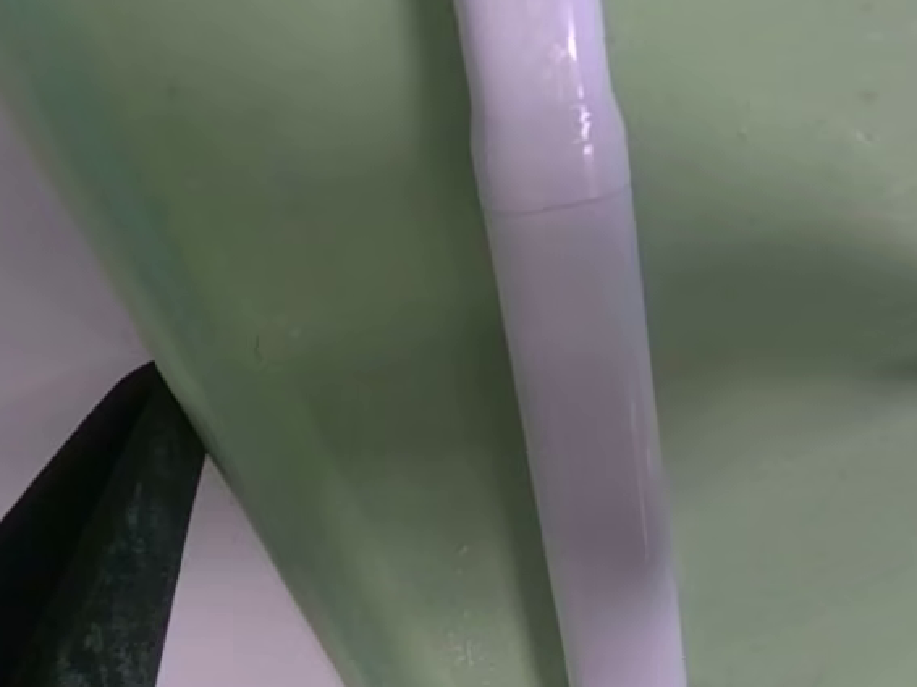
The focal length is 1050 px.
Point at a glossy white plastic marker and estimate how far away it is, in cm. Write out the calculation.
Position in the image: (576, 366)
Endpoints: (514, 374), (648, 355)
Span in the image = √((648 − 514)² + (374 − 355)²) = 135 px
Physical span ≈ 1.5 cm
Distance from the camera = focal length × physical span ÷ span in the image = 1050 × 1.5 ÷ 135 = 11.7 cm
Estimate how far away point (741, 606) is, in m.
0.152
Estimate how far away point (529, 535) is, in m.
0.140
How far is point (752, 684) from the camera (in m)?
0.160
